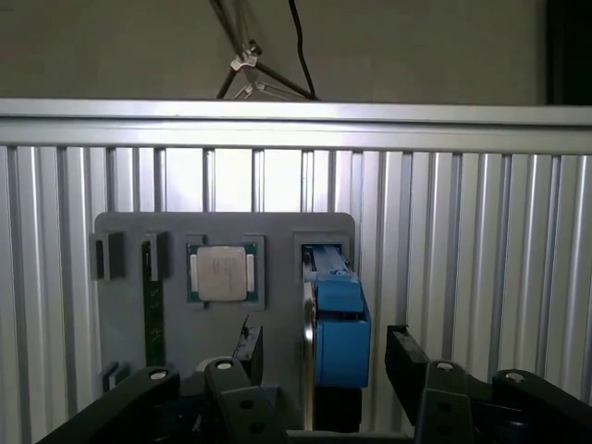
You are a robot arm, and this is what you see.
- Depth reading at the square white-topped chip at pixel (220, 264)? Use inches. No need to be exact. Tell me briefly.
- About 11 in from the camera.
- Would you say the square white-topped chip at pixel (220, 264) is wider than 2.1 in? Yes or no?
- No.
